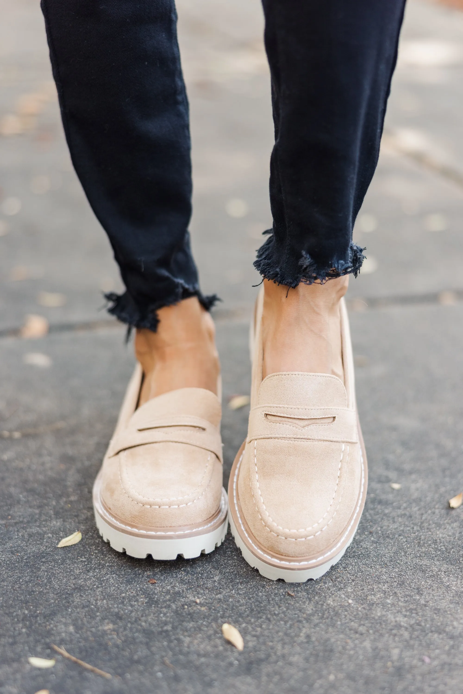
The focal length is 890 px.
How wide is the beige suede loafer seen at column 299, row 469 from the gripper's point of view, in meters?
Best guess: 0.102 meters.
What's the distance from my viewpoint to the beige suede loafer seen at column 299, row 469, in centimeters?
Estimated at 68.0 centimeters.
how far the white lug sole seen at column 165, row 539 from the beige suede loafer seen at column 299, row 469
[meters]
Roughly 0.115 meters in a straight line.
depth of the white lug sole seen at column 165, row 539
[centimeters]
Looks like 67.7 centimeters.
